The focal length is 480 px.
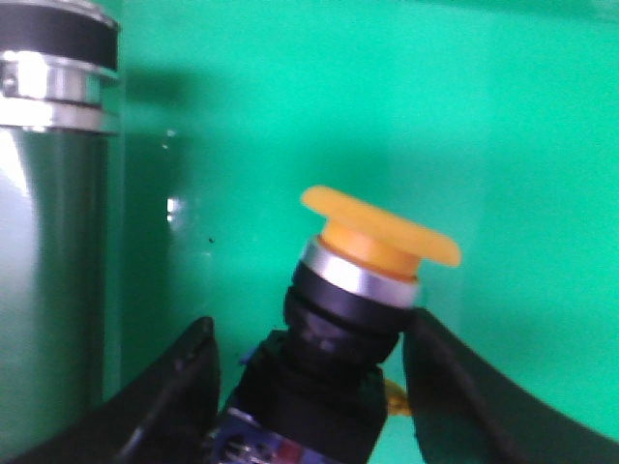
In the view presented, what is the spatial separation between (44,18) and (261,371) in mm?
87

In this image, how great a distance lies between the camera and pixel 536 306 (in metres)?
0.198

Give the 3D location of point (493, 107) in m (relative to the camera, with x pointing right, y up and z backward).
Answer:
(0.074, 0.045, -0.189)

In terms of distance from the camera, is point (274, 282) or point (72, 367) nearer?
point (72, 367)

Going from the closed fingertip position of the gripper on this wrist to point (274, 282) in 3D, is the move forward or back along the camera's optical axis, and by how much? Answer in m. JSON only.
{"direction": "forward", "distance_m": 0.061}

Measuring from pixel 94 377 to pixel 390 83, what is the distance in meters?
0.138

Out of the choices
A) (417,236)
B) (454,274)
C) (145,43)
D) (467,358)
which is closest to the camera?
(467,358)

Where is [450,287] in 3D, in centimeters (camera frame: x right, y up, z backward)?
(5.7, -2.7, -19.1)

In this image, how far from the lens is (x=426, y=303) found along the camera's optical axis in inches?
7.45

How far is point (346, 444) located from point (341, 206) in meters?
0.052

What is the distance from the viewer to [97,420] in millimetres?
73

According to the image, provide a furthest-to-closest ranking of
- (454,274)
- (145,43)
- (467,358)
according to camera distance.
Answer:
(454,274), (145,43), (467,358)

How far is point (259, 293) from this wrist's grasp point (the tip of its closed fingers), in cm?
6.4

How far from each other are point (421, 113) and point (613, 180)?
0.090 m

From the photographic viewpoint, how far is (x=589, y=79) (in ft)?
0.643

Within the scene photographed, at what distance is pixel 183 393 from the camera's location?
8.7cm

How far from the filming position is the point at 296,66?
17.3 centimetres

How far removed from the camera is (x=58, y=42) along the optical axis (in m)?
0.099

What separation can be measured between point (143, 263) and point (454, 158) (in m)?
0.123

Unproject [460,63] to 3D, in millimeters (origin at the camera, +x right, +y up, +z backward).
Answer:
(59, 61, -185)

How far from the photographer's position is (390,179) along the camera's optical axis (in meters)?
0.183

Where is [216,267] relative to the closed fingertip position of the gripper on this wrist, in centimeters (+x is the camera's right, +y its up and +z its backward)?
(-3.6, 1.5, -5.6)

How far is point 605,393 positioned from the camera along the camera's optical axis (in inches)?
8.02

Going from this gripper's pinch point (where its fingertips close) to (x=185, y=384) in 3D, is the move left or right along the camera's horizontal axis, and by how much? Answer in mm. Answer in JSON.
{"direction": "left", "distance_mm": 25}

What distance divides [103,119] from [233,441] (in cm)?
7.7

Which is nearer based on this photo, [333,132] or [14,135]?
[14,135]

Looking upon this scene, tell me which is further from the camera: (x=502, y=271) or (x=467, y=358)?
(x=502, y=271)
